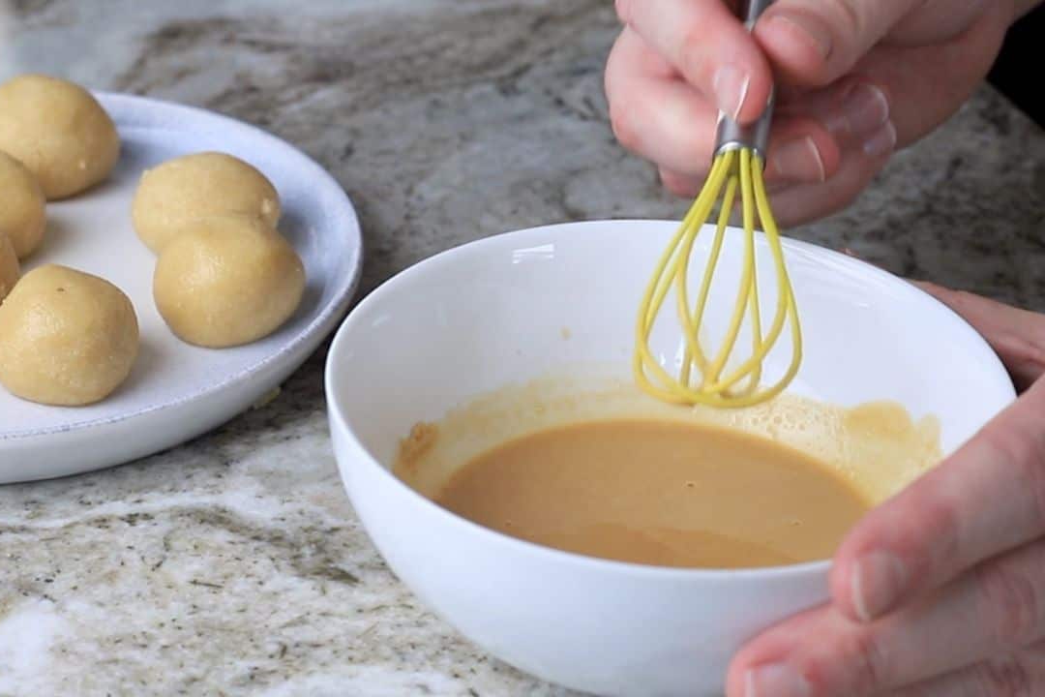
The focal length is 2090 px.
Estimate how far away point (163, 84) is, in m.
0.782
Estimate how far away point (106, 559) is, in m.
0.512
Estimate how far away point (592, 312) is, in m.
0.539
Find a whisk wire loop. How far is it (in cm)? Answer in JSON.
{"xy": [677, 273], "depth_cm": 51.2}
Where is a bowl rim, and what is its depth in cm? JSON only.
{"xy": [561, 553], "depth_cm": 41.5}
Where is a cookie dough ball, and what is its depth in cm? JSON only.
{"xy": [63, 338], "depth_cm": 54.6}
